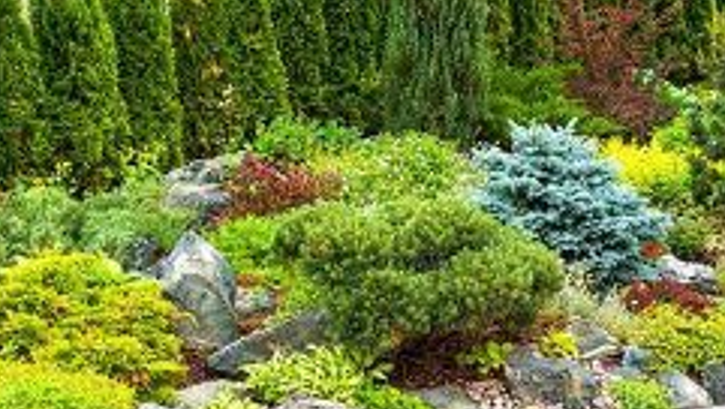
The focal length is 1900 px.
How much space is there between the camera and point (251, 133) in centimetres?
1267

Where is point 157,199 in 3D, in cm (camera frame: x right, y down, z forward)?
(-114, -3, 1060)

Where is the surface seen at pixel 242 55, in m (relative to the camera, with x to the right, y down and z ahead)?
(-0.79, -0.97, 12.48)

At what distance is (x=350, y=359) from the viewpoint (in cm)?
848

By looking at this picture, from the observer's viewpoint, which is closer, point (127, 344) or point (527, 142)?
point (127, 344)

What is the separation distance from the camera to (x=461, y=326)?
8.51m

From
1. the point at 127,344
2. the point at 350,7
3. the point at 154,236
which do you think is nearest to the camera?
the point at 127,344

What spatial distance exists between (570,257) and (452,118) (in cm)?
260

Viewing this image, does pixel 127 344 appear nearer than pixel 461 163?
Yes

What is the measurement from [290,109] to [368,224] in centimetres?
434

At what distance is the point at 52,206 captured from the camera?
1003 cm

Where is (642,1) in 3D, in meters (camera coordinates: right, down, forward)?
(2.20, -1.60, 15.40)

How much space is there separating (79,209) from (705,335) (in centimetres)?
335

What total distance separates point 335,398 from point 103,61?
383 centimetres

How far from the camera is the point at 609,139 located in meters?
13.0

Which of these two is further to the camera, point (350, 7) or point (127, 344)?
point (350, 7)

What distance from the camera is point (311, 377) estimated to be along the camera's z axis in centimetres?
833

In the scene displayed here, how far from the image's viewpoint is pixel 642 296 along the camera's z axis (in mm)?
9794

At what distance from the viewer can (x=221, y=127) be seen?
40.8ft

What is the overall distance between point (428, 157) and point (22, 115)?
2.42 meters

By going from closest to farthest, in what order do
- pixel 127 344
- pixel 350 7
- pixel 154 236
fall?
pixel 127 344 < pixel 154 236 < pixel 350 7

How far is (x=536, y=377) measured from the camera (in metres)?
8.60

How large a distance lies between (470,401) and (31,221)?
2.74 meters
